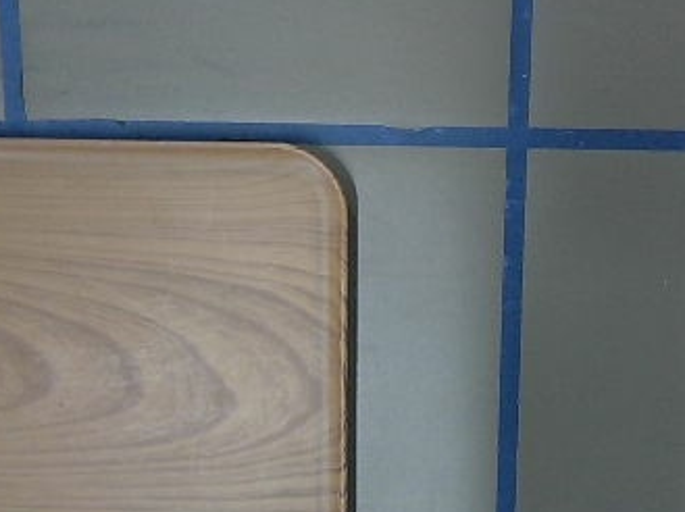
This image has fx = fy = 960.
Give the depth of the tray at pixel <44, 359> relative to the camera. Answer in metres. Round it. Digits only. 0.50
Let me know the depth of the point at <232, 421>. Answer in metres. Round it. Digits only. 0.49
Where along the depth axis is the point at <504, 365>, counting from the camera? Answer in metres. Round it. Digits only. 0.47
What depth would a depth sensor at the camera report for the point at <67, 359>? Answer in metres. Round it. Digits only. 0.50
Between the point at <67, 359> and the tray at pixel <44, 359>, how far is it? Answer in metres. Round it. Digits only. 0.01
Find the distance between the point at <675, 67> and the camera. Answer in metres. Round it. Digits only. 0.45
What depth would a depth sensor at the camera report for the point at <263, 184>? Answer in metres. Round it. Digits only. 0.47
